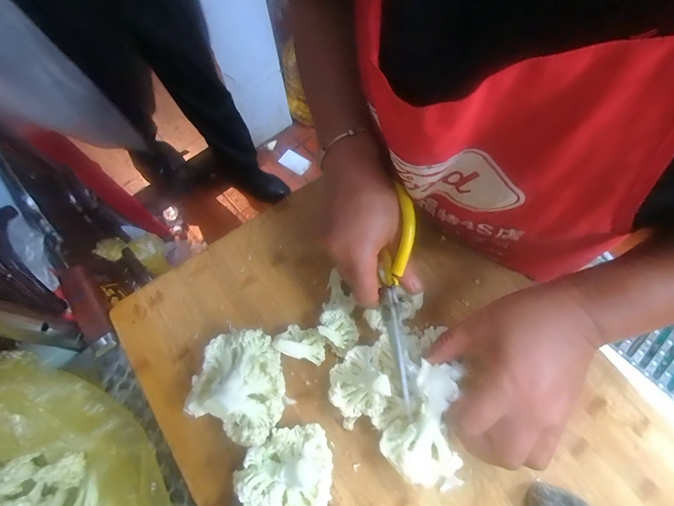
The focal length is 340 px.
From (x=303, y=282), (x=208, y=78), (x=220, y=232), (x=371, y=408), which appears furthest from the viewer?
(x=220, y=232)

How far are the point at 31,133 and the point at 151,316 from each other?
32.03 inches

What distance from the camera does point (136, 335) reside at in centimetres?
36.4

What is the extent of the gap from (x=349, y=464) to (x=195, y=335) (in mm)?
201

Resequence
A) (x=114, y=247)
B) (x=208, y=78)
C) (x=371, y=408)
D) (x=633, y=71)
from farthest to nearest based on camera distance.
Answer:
(x=208, y=78) > (x=114, y=247) > (x=371, y=408) > (x=633, y=71)

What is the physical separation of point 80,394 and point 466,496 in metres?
0.353

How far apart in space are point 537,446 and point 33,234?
529 millimetres

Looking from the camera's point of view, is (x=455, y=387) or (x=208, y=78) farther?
(x=208, y=78)

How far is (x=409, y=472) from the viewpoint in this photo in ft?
0.874

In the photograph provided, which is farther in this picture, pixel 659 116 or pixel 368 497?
pixel 368 497

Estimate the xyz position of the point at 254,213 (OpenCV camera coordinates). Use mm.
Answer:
(-340, -161, 1383)

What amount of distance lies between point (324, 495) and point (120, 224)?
0.917 meters

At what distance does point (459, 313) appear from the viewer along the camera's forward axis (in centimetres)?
35.9

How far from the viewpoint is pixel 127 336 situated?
36.5cm

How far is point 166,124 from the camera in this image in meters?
1.314

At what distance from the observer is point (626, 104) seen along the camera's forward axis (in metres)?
0.161

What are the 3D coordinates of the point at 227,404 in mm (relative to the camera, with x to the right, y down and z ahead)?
(-89, 124, 275)

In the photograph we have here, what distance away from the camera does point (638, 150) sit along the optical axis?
0.174 metres

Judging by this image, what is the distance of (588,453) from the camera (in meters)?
0.313

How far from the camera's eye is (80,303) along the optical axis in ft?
1.280

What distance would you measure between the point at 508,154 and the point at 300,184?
4.123 ft

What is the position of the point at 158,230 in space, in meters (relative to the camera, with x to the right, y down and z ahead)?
(-0.682, -0.086, 1.289)

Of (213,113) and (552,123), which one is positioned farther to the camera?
(213,113)
